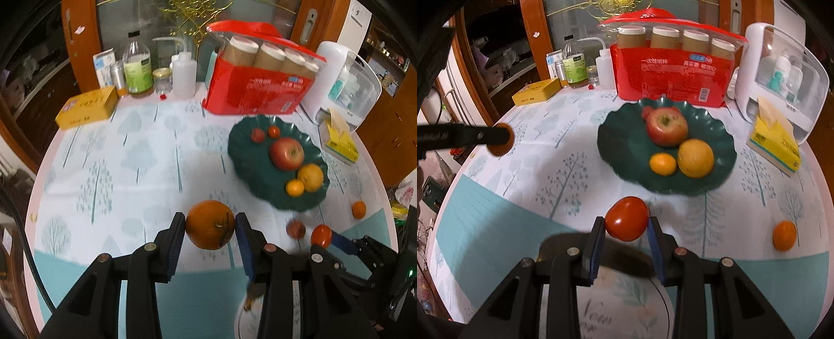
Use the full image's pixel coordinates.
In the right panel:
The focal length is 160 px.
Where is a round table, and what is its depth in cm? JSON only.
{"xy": [526, 188], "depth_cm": 23.7}
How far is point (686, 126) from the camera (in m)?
0.213
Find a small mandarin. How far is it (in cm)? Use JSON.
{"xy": [662, 163], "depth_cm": 20.7}
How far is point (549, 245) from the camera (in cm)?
15.7
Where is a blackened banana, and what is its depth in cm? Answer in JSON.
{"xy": [625, 258], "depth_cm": 14.5}
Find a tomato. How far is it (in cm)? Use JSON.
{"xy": [627, 218], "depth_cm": 10.7}
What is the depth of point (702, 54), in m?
0.221
